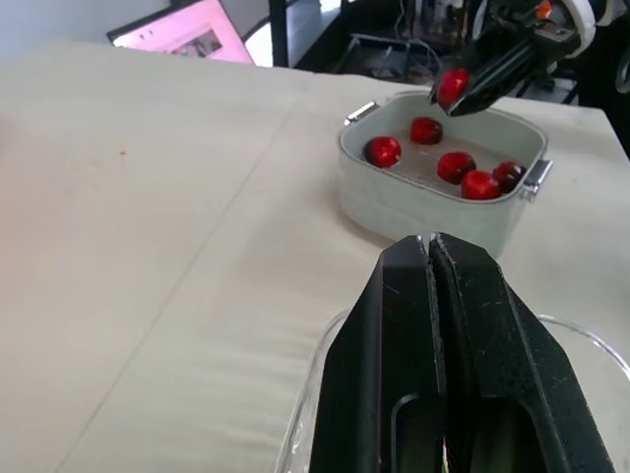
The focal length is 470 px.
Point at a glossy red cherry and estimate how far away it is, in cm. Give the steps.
Location: (479, 184)
Endpoints: (462, 185), (498, 185)
Apparent span = 498 - 462 = 36 px
Physical span ~ 2.7 cm
Depth = focal length * physical span / apparent span = 470 * 2.7 / 36 = 35.2 cm
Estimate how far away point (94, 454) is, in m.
0.240
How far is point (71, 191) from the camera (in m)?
0.405
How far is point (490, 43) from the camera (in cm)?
32.8
